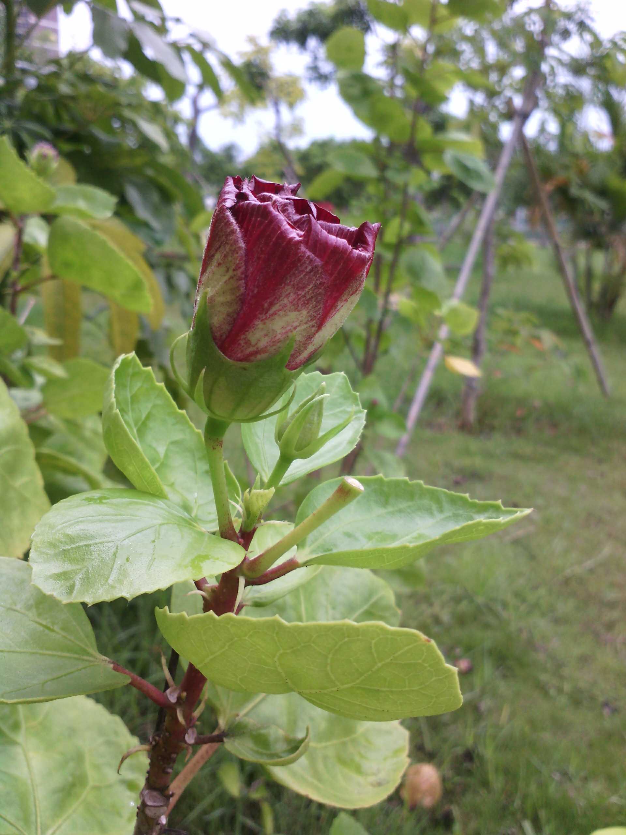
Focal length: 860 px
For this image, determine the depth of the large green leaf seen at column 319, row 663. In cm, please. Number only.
23.4
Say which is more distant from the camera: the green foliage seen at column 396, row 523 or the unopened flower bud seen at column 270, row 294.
green foliage
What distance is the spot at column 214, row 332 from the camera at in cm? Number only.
24.6
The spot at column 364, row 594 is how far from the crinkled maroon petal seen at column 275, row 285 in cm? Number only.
18.6
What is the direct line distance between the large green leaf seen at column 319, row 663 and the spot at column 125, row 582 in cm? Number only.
5.7
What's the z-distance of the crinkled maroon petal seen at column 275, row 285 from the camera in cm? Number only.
23.7
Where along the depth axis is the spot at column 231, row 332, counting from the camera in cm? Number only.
24.5
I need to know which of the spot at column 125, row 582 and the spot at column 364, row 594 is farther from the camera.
spot at column 364, row 594
